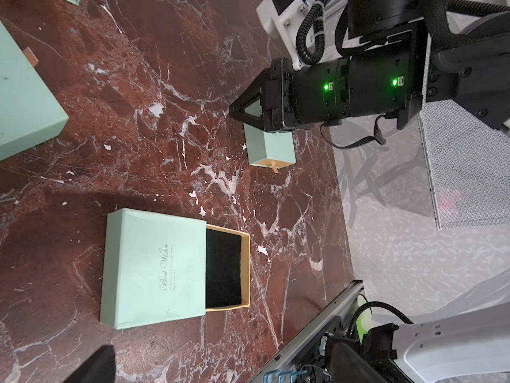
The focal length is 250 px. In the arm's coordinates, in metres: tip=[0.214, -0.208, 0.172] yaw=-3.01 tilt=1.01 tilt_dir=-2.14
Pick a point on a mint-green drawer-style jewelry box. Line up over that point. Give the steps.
Mint-green drawer-style jewelry box: pixel (153, 280)
Spot straight below the gripper: (82, 317)
Offset right in the image ≈ 0.043 m
Offset up in the image ≈ 0.028 m
Image right, in the arm's axes = (cos(yaw), sin(yaw)) = (cos(-3.01), sin(-3.01)) = (-0.991, -0.131)
Image up, in the arm's axes = (-sin(yaw), cos(yaw)) = (0.131, -0.991)
Move = offset right × image right + offset up × image up = 0.043 × (-0.991, -0.131) + 0.028 × (0.131, -0.991) = (-0.039, -0.033) m
Target = tip + move = (0.214, -0.208) + (-0.039, -0.033) = (0.175, -0.241) m
Length of the move = √((-0.039)² + (-0.033)²) = 0.051 m
Lined up to begin with (within 0.02 m)? 0.051 ≥ 0.02, so no
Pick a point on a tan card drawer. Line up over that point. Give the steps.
Tan card drawer: pixel (247, 269)
Spot straight below the gripper: (82, 317)
Offset right in the image ≈ 0.181 m
Offset up in the image ≈ 0.042 m
Image right, in the arm's axes = (cos(yaw), sin(yaw)) = (cos(-3.01), sin(-3.01)) = (-0.991, -0.131)
Image up, in the arm's axes = (-sin(yaw), cos(yaw)) = (0.131, -0.991)
Move = offset right × image right + offset up × image up = 0.181 × (-0.991, -0.131) + 0.042 × (0.131, -0.991) = (-0.174, -0.065) m
Target = tip + move = (0.214, -0.208) + (-0.174, -0.065) = (0.040, -0.273) m
Length of the move = √((-0.174)² + (-0.065)²) = 0.186 m
Lined up to begin with (within 0.02 m)? 0.186 ≥ 0.02, so no
